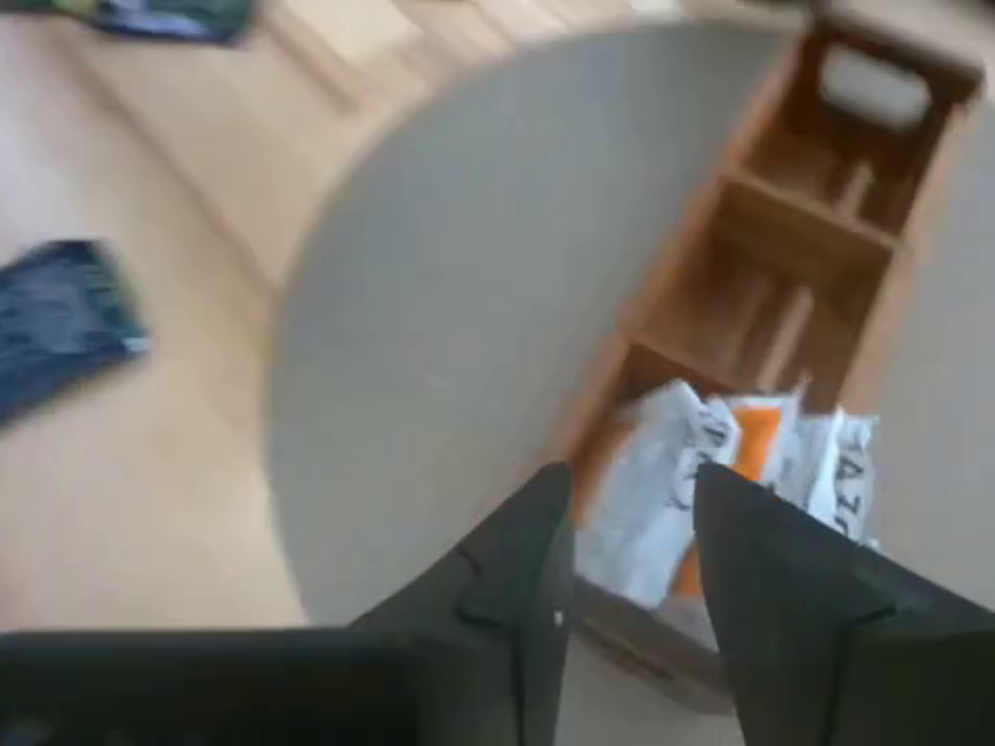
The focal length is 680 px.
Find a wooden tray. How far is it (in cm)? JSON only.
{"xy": [770, 303], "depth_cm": 26.6}
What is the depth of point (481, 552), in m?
0.072
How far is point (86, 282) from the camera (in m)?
0.257
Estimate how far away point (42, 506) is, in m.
0.226
